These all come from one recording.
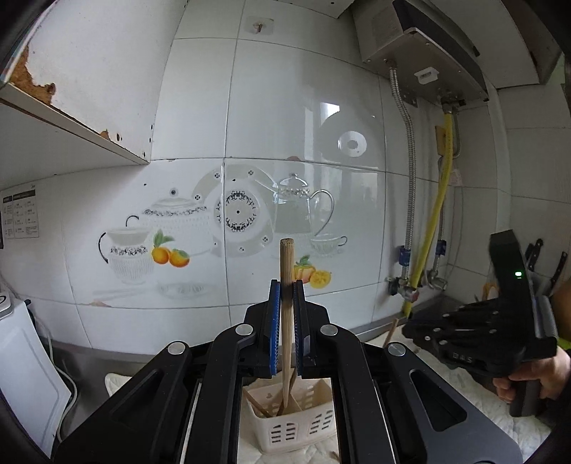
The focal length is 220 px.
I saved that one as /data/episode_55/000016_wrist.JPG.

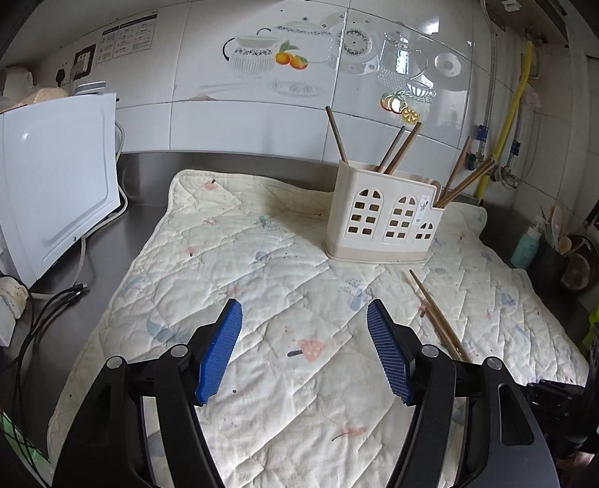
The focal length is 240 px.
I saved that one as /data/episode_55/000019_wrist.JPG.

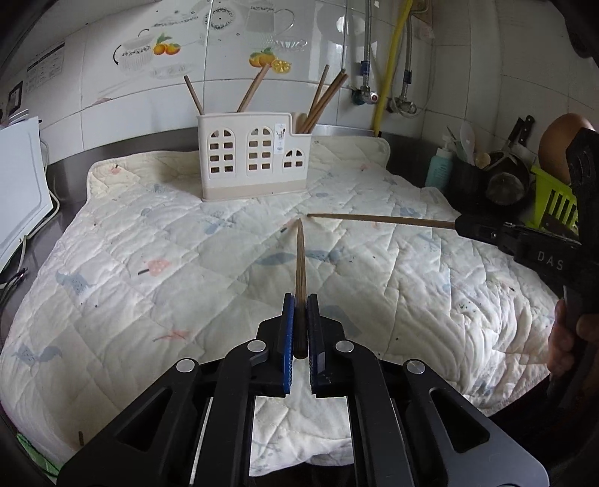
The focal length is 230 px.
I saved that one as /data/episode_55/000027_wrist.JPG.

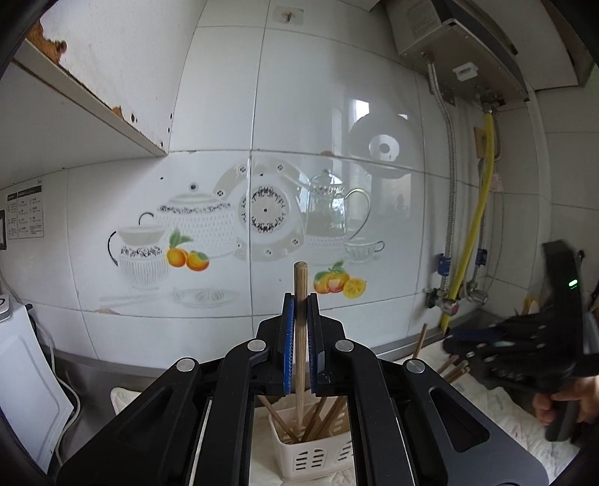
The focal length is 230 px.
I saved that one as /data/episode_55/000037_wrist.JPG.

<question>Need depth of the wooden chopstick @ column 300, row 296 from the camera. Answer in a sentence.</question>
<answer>Its depth is about 122 mm.</answer>
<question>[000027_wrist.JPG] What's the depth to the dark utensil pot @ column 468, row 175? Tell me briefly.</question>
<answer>Depth: 438 mm.</answer>
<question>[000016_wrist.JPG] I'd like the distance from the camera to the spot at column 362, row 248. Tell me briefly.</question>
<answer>Estimated at 437 mm.</answer>
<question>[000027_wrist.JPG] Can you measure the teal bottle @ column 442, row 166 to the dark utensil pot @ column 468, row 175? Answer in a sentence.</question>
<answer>The distance is about 81 mm.</answer>
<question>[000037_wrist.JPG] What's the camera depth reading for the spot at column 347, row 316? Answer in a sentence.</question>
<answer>I'd say 395 mm.</answer>
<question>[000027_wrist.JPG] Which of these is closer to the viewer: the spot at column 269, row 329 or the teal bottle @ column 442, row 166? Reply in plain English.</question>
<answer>The spot at column 269, row 329, by the look of it.</answer>
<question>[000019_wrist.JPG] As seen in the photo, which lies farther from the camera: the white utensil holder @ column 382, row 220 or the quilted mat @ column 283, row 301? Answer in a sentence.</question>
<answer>That would be the white utensil holder.</answer>
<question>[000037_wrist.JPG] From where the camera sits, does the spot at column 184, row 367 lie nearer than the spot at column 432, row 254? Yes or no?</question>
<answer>Yes.</answer>
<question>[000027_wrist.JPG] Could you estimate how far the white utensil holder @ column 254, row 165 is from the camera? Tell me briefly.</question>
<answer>353 mm, roughly.</answer>
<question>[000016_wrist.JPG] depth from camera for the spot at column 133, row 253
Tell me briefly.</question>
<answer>Around 295 mm.</answer>
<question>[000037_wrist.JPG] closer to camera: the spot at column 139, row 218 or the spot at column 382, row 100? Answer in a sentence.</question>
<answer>It looks like the spot at column 139, row 218 is nearer.</answer>
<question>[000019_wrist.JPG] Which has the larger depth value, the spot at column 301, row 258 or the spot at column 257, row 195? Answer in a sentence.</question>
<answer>That would be the spot at column 257, row 195.</answer>
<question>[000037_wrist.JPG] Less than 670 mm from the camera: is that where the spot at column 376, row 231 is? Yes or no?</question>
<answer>Yes.</answer>
